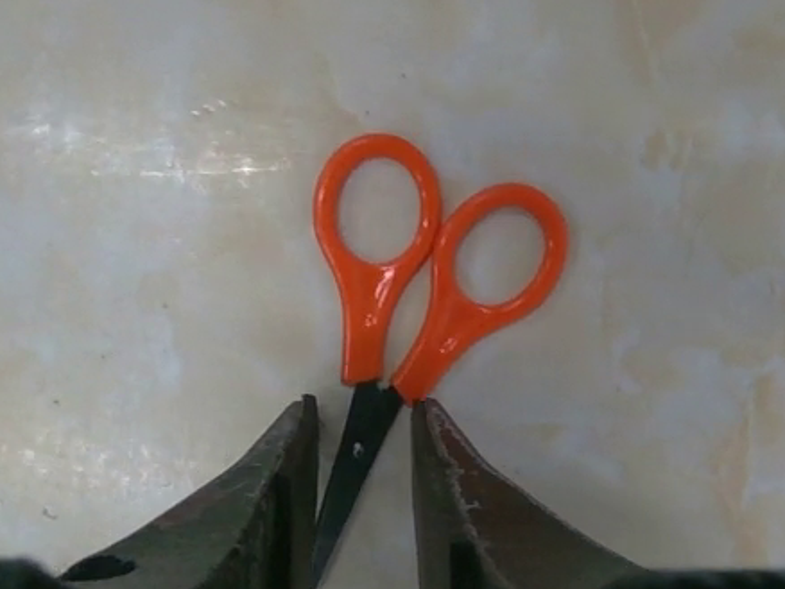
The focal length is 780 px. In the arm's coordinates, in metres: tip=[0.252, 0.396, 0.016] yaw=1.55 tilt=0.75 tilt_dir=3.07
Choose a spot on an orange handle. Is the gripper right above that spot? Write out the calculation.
Orange handle: pixel (370, 281)
Where the gripper would land: (363, 416)
Offset right in the image ~ 0.001 m
Offset up in the image ~ 0.026 m
Image right, in the arm's axes = (cos(yaw), sin(yaw)) = (cos(1.55), sin(1.55)) = (0.021, 1.000)
Image up, in the arm's axes = (-sin(yaw), cos(yaw)) = (-1.000, 0.021)
Move = offset right * image right + offset up * image up = 0.001 * (0.021, 1.000) + 0.026 * (-1.000, 0.021) = (-0.026, 0.002) m
Target = tip + move = (0.252, 0.396) + (-0.026, 0.002) = (0.226, 0.398) m
Length of the move = sqrt((-0.026)**2 + 0.002**2) = 0.026 m
Lined up (within 0.02 m)? 0.026 >= 0.02, so no
